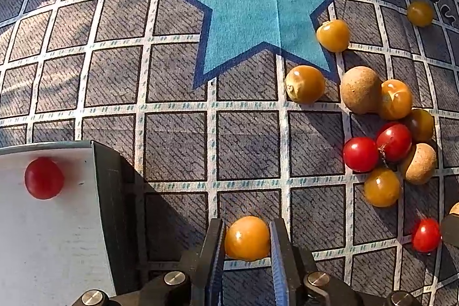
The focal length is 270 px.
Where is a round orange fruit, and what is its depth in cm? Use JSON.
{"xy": [248, 238], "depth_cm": 11.0}
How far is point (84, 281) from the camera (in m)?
0.125
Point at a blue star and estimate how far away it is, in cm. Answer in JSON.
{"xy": [258, 1], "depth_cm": 15.5}
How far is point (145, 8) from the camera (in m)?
0.147
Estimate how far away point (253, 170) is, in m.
0.146
